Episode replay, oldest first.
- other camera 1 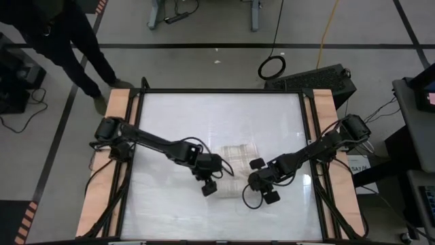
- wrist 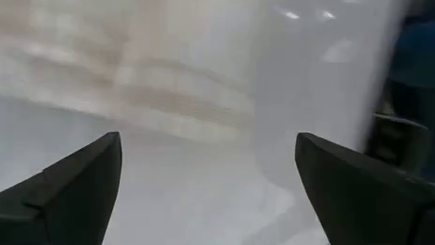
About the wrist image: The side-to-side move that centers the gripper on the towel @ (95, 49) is 5.5 centimetres to the left.
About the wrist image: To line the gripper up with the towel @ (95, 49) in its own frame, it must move 2.6 centimetres up.
